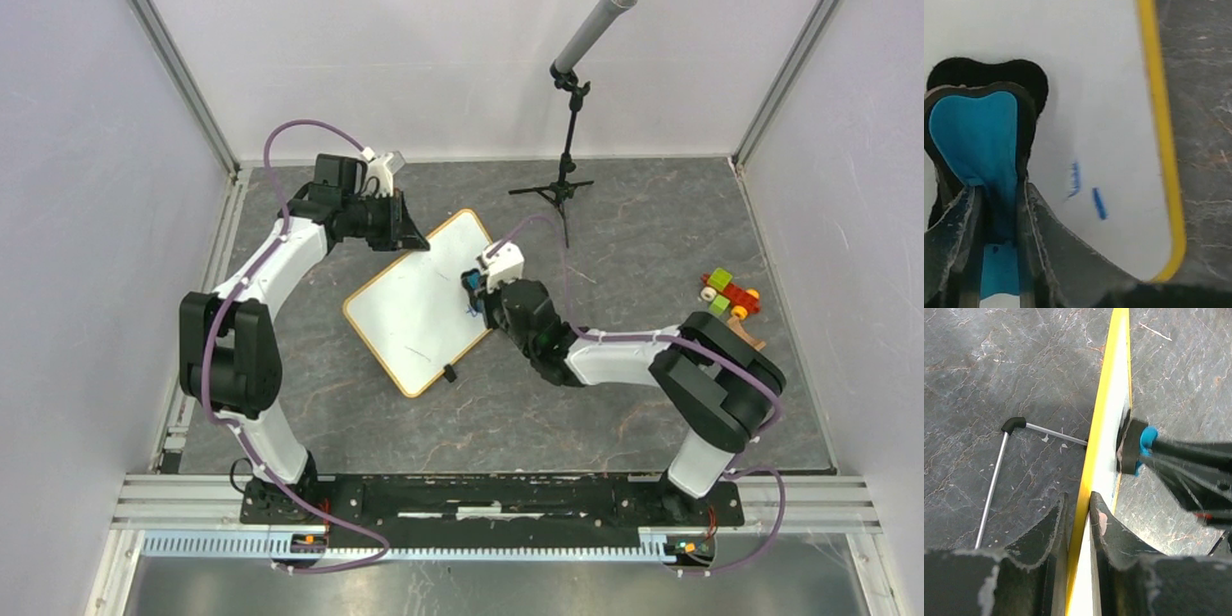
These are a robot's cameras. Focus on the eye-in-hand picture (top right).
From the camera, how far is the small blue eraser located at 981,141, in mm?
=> It's 136mm away.
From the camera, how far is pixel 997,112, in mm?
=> It's 135mm away.
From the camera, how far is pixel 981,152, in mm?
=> It's 136mm away.
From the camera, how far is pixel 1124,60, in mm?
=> It's 168mm away.
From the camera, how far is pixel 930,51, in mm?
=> It's 146mm away.
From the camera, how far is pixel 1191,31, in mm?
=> It's 283mm away.
